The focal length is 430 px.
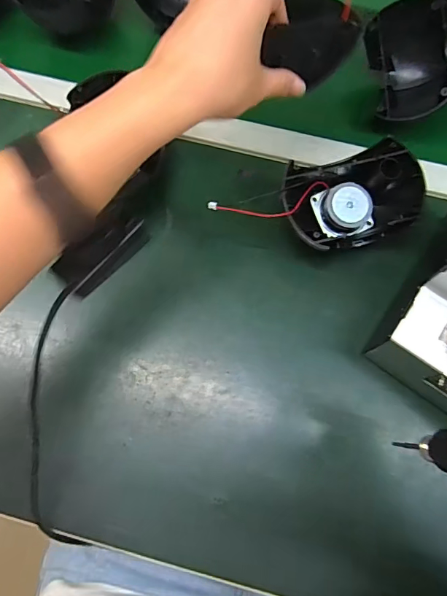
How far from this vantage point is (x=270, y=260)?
42.5cm

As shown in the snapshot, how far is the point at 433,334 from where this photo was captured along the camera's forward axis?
0.332m

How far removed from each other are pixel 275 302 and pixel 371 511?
192mm

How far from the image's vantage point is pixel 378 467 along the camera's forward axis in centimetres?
37.3

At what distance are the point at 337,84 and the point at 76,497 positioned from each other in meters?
0.523

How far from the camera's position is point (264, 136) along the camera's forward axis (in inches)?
18.72

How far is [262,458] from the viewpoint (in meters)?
0.377

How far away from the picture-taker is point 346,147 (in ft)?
1.495

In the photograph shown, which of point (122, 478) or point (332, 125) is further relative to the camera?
point (332, 125)

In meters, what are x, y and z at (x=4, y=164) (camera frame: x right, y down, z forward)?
(-0.120, -0.074, 0.233)

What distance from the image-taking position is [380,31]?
0.472 m

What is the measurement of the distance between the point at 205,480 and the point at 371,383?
16.8cm

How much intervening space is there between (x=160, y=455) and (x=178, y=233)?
21.0 cm

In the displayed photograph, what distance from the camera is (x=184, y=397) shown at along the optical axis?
393mm

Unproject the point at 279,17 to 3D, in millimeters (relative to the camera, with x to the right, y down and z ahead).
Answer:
(42, -212, 308)

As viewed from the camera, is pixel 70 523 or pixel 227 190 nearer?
pixel 70 523

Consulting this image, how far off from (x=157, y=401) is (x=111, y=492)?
0.079 meters

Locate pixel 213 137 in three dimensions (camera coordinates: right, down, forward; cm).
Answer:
(-1.1, -18.3, 47.5)

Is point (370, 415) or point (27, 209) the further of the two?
point (370, 415)

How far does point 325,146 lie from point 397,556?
0.388 metres

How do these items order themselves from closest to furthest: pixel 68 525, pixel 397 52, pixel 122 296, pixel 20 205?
pixel 20 205
pixel 68 525
pixel 122 296
pixel 397 52

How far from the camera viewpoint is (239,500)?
368 mm

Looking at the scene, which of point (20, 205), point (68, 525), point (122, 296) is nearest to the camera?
point (20, 205)
